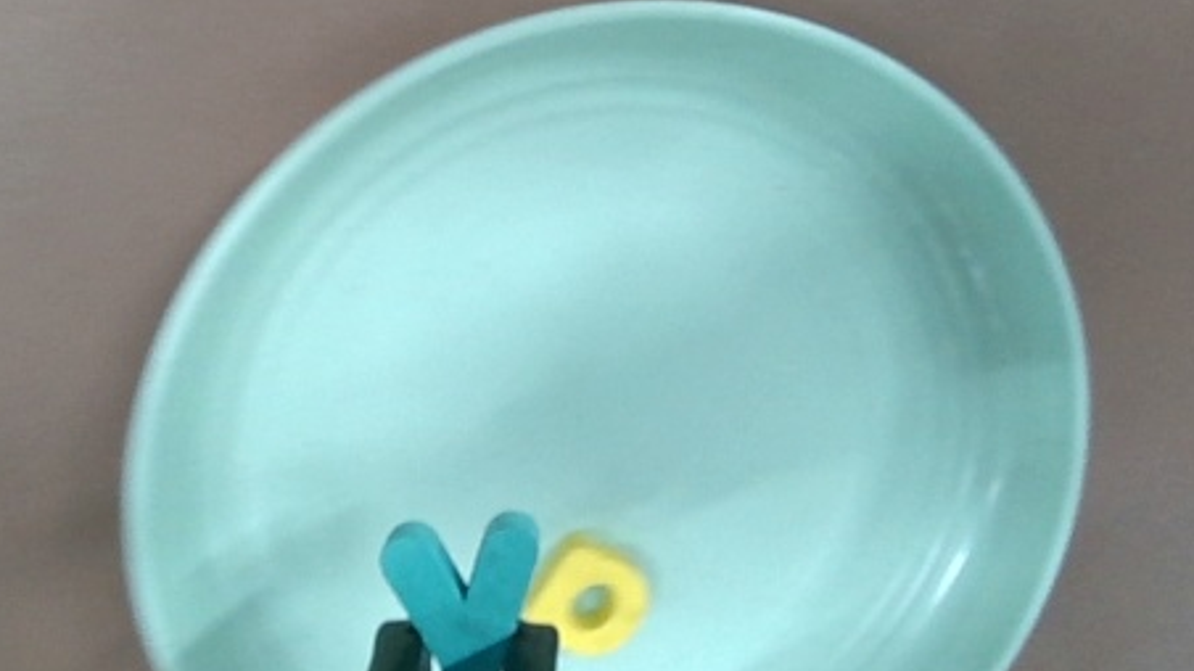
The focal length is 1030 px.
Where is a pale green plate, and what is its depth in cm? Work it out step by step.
Location: (672, 278)
Opposite edges: (148, 369), (1084, 428)
Apparent span = sqrt((1084 - 148)^2 + (428 - 369)^2) = 938 px
Physical span: about 19.1 cm
Distance from the camera = focal length * physical span / apparent span = 1030 * 19.1 / 938 = 21.0 cm
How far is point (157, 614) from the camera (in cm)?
19.0
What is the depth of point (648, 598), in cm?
23.5
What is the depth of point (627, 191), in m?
0.209
